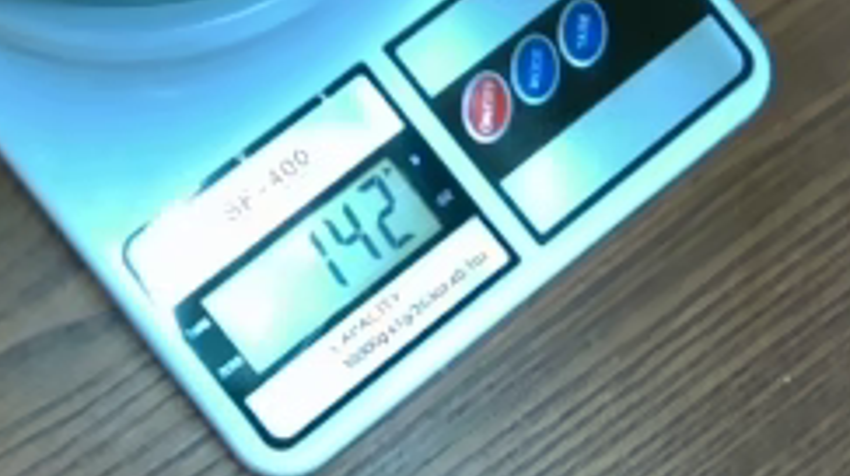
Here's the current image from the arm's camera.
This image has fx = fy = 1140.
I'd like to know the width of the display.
0.021 m
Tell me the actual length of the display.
0.051 m
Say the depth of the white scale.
0.246 m
